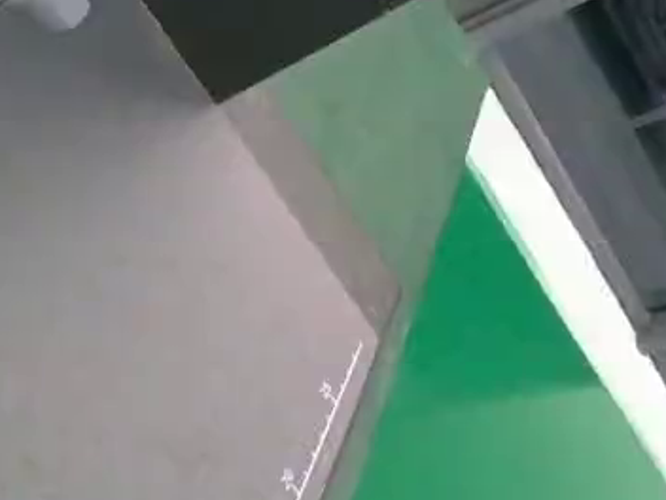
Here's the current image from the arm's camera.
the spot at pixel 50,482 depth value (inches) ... 9.9
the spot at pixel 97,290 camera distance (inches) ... 11.5
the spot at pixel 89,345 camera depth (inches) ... 11.1
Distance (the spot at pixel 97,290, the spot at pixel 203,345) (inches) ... 2.2
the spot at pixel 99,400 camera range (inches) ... 11.0
